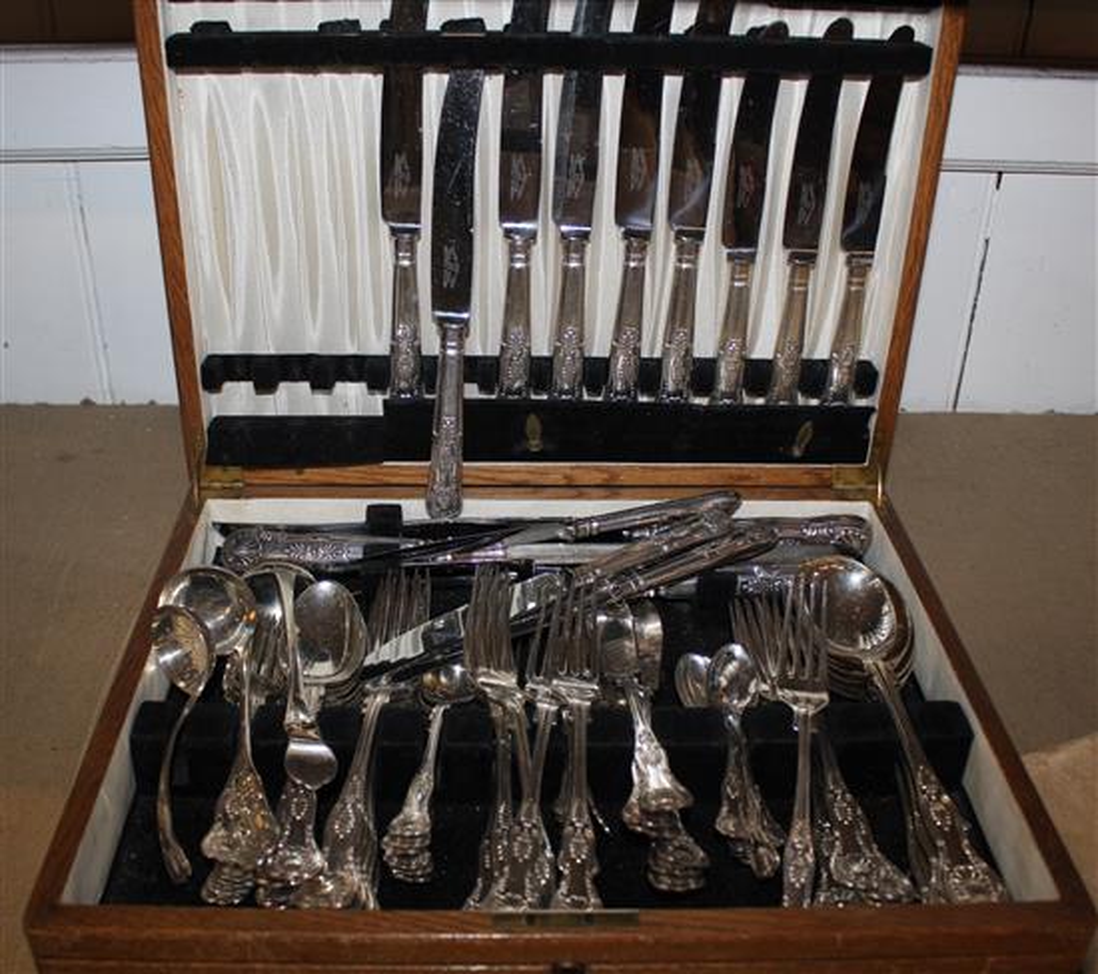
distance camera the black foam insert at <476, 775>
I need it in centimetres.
89.1 centimetres.
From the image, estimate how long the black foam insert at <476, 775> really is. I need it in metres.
0.383 metres.
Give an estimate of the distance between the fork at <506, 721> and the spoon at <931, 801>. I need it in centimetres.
19.7 centimetres.
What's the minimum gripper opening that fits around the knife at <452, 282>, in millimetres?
21 millimetres.
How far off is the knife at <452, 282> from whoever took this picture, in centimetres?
101.2 centimetres.
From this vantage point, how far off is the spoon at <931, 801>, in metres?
0.871 metres.
